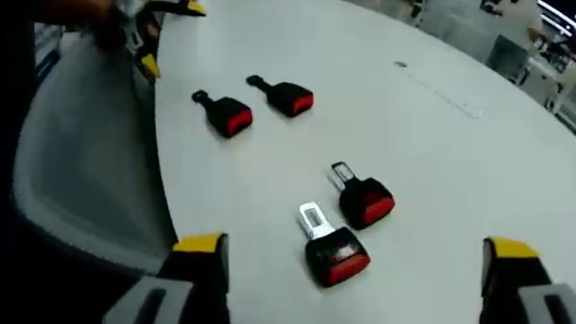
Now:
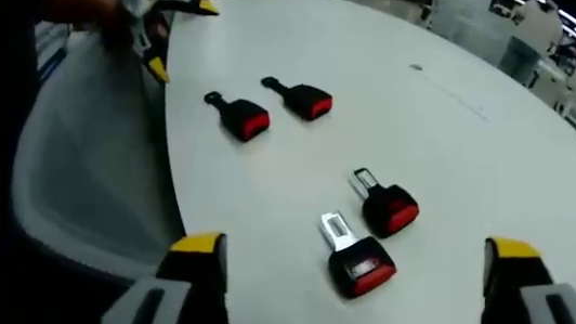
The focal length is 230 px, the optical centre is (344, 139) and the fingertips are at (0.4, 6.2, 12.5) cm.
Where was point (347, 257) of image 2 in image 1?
[322, 246]
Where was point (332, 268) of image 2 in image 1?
[309, 257]
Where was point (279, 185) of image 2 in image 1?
[261, 180]
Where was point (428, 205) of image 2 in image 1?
[405, 199]
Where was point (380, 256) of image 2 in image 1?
[354, 246]
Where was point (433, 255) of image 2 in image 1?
[410, 247]
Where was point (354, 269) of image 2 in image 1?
[330, 258]
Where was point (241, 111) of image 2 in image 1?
[226, 108]
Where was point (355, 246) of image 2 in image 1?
[330, 236]
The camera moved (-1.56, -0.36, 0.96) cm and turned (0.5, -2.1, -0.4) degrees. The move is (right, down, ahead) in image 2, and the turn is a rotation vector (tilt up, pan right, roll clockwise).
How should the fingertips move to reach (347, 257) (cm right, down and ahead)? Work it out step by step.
Same point in image 1: (322, 246)
Lens distortion: too large to triangulate
Estimated depth ≈ 17.9 cm
Right of the camera ≈ 0.2 cm
Down from the camera ≈ 10.1 cm
Offset = (right, down, depth) - fingertips = (0.2, 10.1, 17.9) - (0.4, 6.2, 12.5) = (-0.2, 3.9, 5.4) cm
Between the fingers? no
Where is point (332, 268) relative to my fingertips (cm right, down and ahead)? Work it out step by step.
Same point in image 1: (309, 257)
Lens distortion: too large to triangulate
Estimated depth ≈ 17.9 cm
Right of the camera ≈ -1.0 cm
Down from the camera ≈ 11.2 cm
Offset = (right, down, depth) - fingertips = (-1.0, 11.2, 17.9) - (0.4, 6.2, 12.5) = (-1.4, 5.0, 5.4) cm
Between the fingers? no
